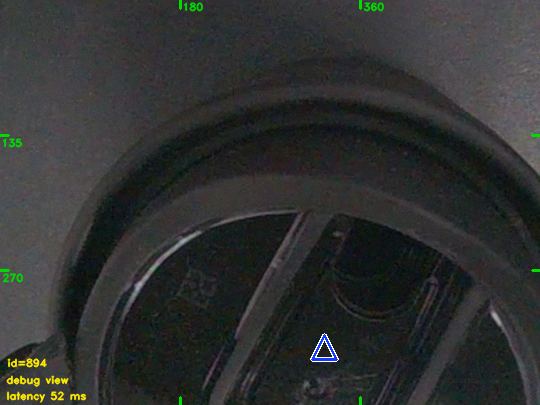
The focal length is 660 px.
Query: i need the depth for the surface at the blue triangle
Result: 9.1 centimetres.
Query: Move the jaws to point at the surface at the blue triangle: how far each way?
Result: 0.1 centimetres to the left; 0.7 centimetres up.
